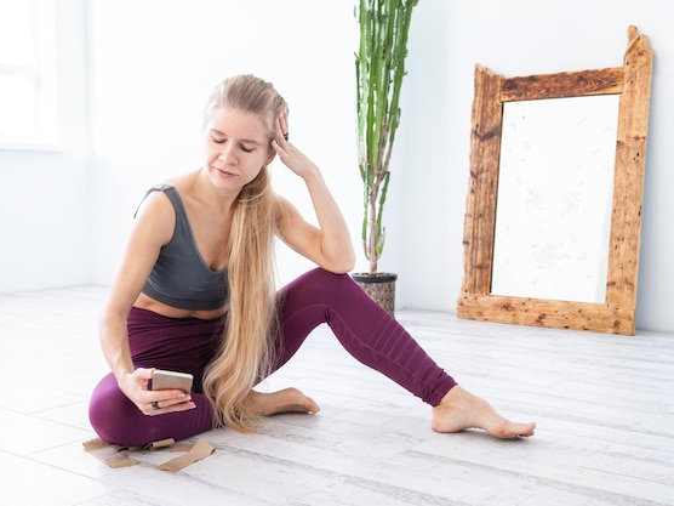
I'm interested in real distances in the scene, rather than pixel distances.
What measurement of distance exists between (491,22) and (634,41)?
0.68 meters

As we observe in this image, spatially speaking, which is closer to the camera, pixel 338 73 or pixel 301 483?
pixel 301 483

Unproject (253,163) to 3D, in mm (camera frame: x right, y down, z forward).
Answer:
(-185, -200, 1734)

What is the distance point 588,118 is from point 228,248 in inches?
85.4

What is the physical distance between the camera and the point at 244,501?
1.45 m

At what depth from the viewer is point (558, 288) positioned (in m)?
3.49

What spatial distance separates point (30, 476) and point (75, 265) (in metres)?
3.46

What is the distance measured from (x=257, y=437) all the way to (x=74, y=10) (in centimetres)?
375

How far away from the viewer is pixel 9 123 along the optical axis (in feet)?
15.0

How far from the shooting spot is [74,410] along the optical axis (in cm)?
208

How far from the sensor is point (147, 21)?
459 cm

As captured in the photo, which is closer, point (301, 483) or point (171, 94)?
point (301, 483)

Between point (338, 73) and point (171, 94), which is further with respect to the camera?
point (171, 94)

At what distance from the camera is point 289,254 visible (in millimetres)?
4086

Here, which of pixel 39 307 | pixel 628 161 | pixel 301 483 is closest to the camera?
pixel 301 483

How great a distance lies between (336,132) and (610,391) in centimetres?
202

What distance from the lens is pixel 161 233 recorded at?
1.71 meters

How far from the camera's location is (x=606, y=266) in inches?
133

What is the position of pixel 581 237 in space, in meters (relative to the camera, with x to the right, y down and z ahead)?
(1.08, -0.07, 3.44)

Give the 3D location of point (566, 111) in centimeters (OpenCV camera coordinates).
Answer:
(103, -64, 349)

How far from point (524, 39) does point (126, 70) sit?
242cm

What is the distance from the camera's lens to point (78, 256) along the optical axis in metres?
4.87

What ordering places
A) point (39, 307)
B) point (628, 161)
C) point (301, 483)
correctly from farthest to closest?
point (39, 307) > point (628, 161) > point (301, 483)
